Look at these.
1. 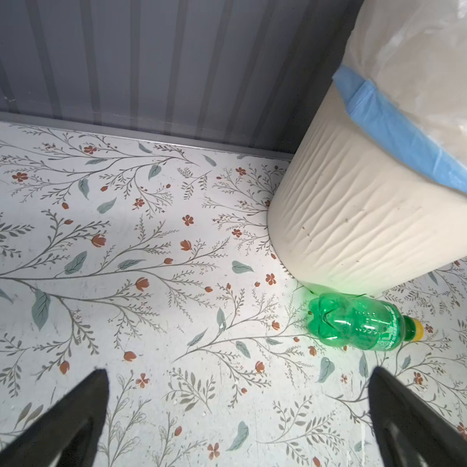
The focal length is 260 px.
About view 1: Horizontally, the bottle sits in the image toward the right.
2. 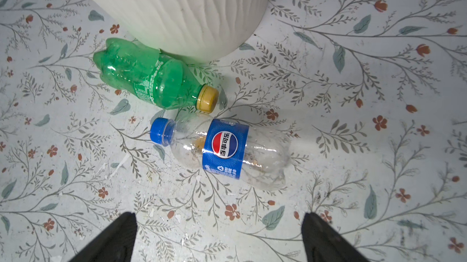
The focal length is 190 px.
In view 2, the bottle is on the left.
